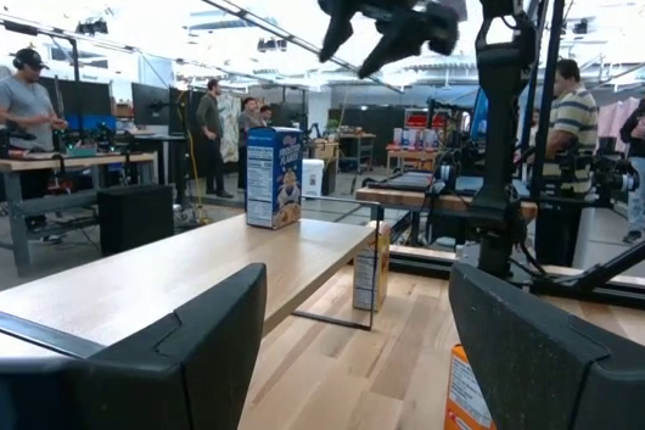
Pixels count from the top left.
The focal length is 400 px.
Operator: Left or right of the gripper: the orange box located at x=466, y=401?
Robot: right
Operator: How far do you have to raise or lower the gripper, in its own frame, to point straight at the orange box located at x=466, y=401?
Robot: 6.3 in down
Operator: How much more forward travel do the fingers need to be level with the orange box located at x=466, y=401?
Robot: 4.5 in
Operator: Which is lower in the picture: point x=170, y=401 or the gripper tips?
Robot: point x=170, y=401
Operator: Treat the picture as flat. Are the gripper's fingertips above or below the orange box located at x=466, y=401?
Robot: above
